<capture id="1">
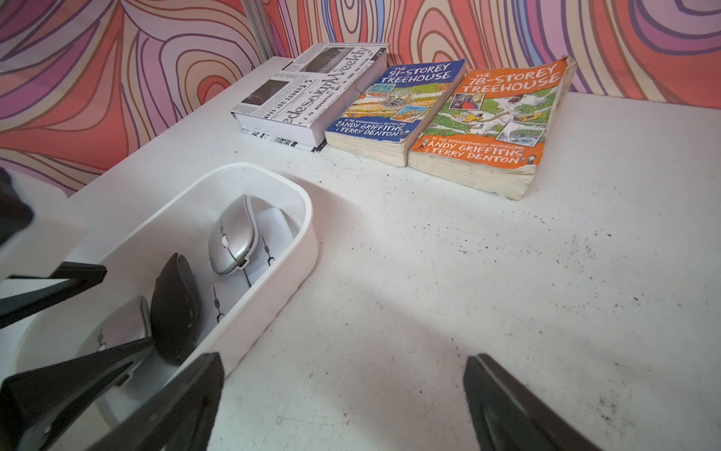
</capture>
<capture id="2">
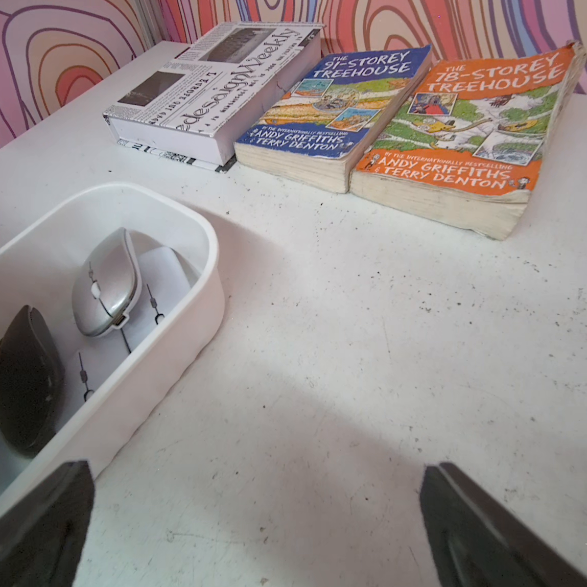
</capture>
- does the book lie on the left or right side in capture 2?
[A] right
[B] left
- [A]
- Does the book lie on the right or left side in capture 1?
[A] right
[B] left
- [A]
